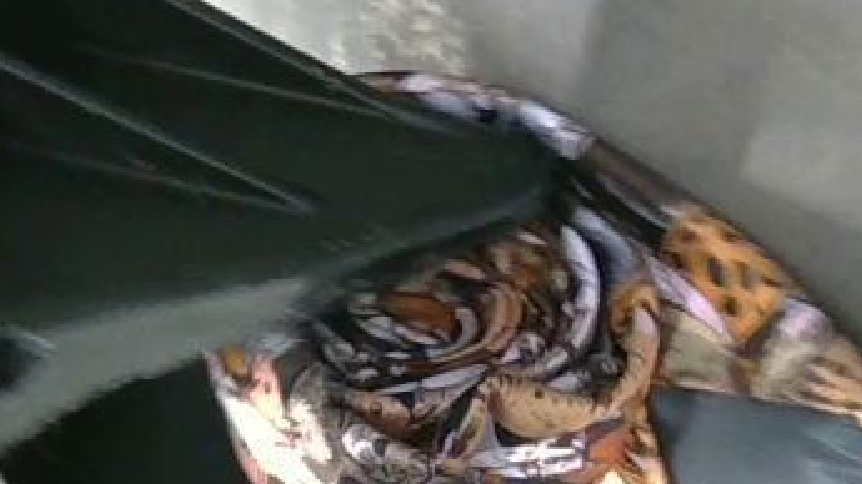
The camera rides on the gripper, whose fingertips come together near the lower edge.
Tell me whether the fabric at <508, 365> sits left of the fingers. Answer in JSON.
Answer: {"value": false}
